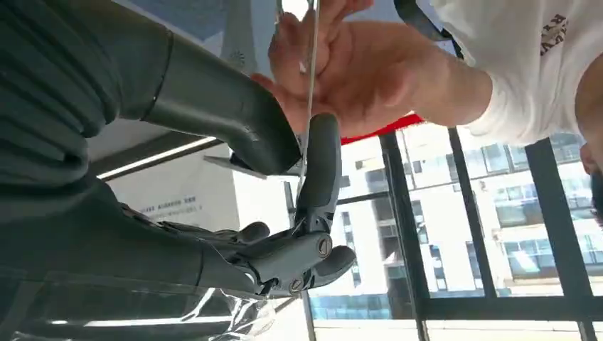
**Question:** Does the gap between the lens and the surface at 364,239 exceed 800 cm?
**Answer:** no

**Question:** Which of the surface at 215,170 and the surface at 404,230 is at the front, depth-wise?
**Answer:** surface at 215,170

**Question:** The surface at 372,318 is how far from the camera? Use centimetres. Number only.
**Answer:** 344

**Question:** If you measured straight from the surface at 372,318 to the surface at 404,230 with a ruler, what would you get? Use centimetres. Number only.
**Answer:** 107

